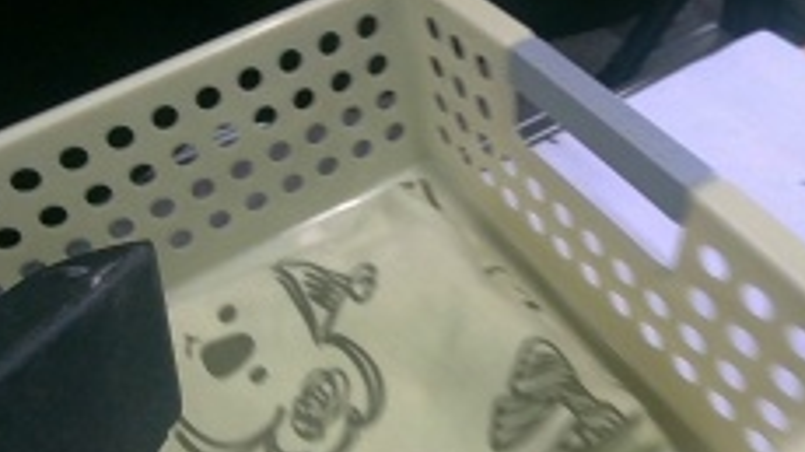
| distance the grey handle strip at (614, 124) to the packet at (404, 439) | 10cm. |
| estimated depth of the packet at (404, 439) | 20cm. |
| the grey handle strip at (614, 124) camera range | 21cm. |
